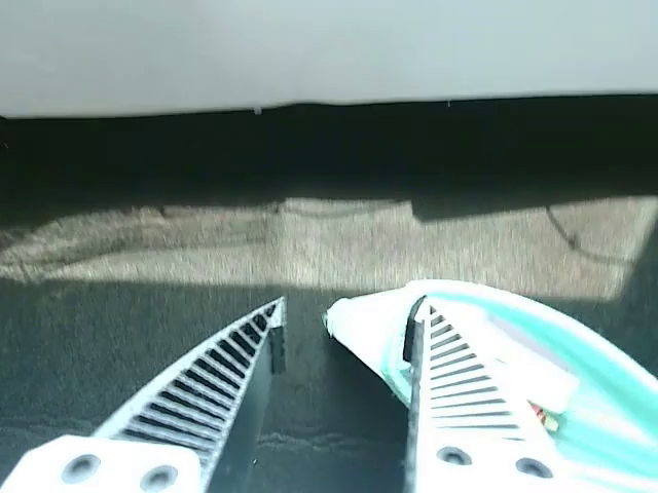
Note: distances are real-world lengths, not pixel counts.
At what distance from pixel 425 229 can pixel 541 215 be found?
0.09m

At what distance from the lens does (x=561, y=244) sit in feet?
1.15

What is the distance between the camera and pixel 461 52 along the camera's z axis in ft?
1.07

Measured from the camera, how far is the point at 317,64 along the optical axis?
1.094ft

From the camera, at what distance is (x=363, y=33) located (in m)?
0.31

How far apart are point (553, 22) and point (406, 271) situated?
0.648ft

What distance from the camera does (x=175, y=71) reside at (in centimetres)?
33.8

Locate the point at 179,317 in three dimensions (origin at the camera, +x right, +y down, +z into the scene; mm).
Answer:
(-120, 65, 393)

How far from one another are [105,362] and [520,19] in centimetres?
40.7

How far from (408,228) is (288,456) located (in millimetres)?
193

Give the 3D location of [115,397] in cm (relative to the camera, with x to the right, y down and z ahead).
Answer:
(-16.6, 12.6, 37.6)

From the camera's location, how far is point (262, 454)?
1.094 feet

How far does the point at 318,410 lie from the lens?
339mm

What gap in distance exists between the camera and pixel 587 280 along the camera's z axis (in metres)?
0.34

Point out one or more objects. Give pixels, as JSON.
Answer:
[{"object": "pouch", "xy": [537, 346]}]
